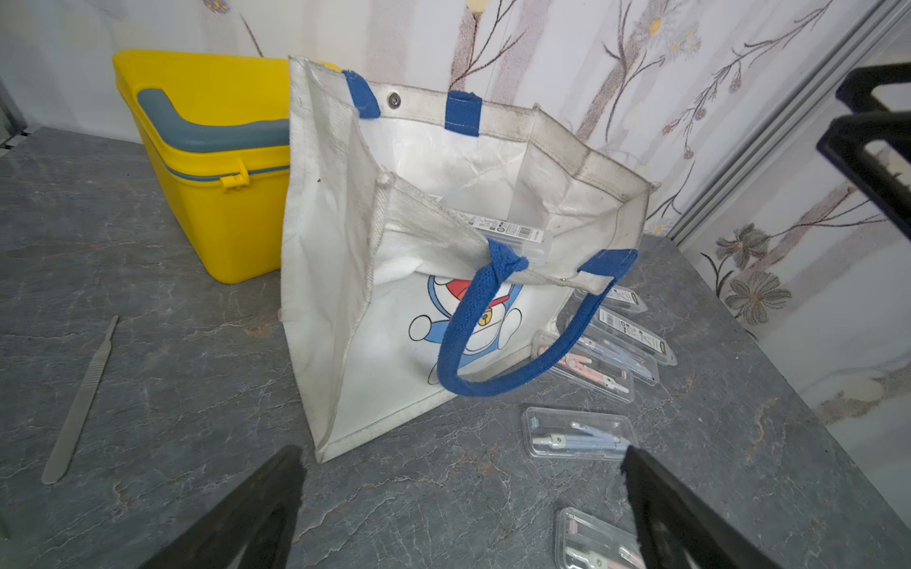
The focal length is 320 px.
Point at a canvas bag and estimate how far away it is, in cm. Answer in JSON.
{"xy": [415, 305], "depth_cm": 24.7}
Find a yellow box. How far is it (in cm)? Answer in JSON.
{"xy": [207, 103], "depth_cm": 25.6}
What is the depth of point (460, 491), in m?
0.278
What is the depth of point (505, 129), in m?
0.323
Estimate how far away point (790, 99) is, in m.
0.605
